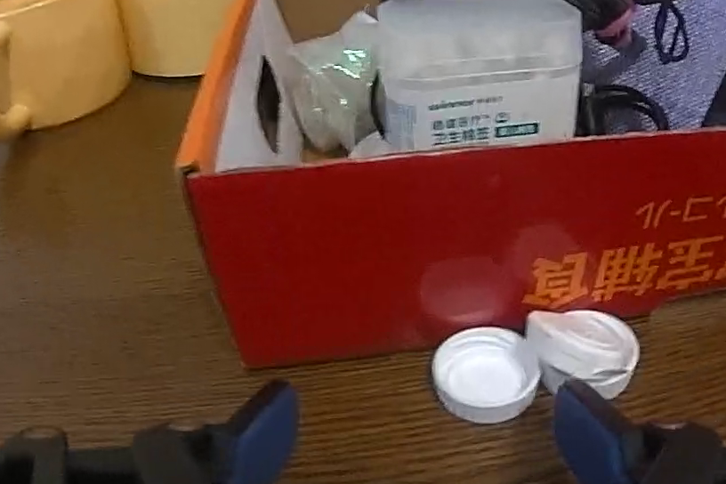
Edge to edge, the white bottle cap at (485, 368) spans 30 mm.
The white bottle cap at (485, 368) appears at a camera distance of 185 mm.
